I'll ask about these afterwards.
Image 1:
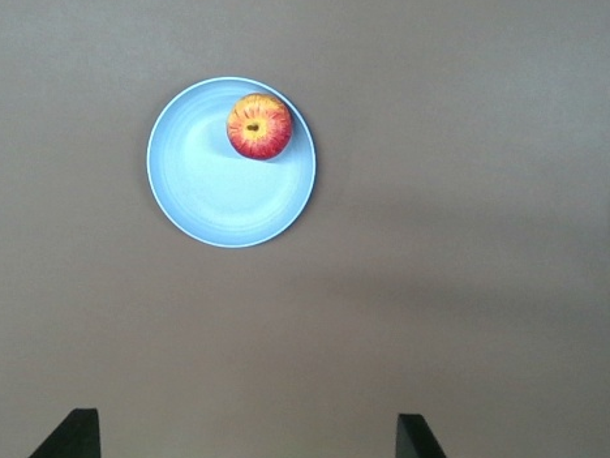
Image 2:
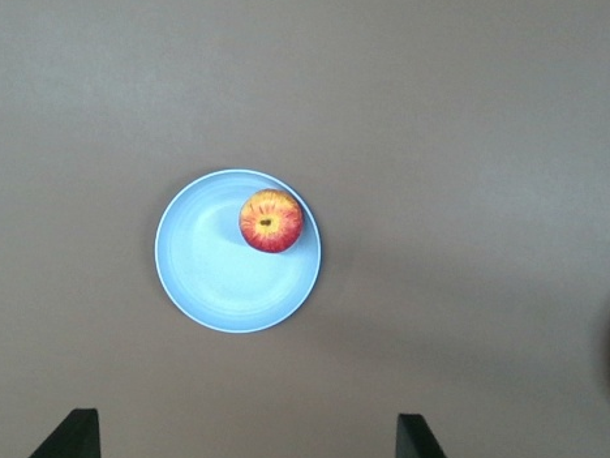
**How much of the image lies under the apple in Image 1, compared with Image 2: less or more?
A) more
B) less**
A

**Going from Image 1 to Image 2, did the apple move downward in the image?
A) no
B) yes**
B

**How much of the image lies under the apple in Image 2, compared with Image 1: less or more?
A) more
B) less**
B

